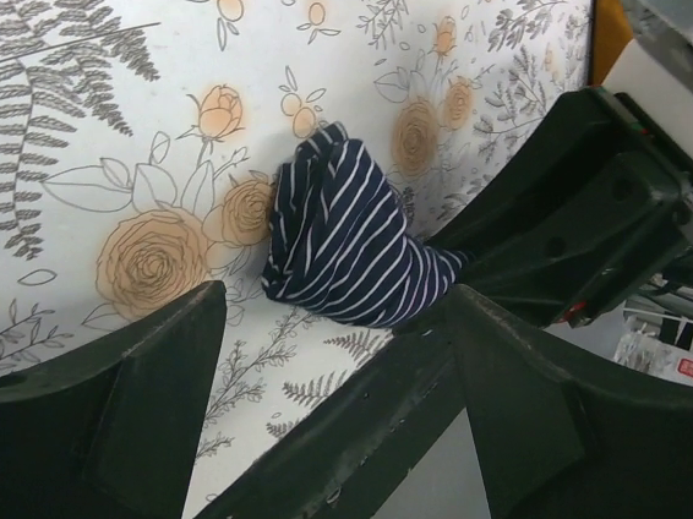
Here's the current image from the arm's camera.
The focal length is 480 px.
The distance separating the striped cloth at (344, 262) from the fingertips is 3 cm.
